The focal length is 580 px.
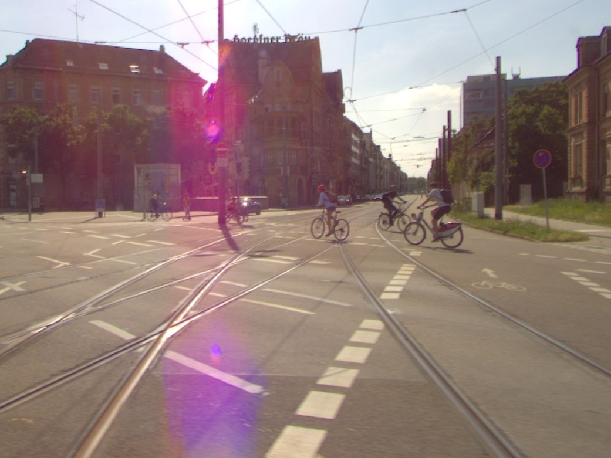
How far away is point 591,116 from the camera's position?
162 ft

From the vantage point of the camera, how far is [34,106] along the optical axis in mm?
60858

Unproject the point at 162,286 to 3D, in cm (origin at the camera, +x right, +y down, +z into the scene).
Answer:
(-242, 94, 948)

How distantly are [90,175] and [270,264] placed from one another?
52560mm

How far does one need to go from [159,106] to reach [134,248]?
57278 millimetres

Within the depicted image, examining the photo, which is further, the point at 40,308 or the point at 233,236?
the point at 233,236

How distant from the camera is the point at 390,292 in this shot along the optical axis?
9.35 meters

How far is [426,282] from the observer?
10501 mm

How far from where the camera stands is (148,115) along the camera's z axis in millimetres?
68977

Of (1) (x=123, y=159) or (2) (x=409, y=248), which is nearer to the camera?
(2) (x=409, y=248)

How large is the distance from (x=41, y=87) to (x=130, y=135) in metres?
11.6

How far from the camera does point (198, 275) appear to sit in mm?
10984

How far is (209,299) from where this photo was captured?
27.5 feet

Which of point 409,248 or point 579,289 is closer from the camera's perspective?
point 579,289

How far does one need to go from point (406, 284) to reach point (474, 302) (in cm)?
165

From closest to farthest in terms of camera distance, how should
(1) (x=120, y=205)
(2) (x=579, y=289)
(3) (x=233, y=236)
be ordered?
(2) (x=579, y=289), (3) (x=233, y=236), (1) (x=120, y=205)

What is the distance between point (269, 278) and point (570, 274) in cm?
621

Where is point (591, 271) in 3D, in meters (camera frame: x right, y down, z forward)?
(5.82, 0.83, 13.22)

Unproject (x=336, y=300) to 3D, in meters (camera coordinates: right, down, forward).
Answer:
(0.40, 0.98, 8.52)

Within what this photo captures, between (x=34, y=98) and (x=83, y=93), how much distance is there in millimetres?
5732

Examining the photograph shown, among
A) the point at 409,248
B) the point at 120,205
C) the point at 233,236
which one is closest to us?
the point at 409,248

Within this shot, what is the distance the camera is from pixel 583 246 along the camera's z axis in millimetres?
19636

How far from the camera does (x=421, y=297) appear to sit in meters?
8.92
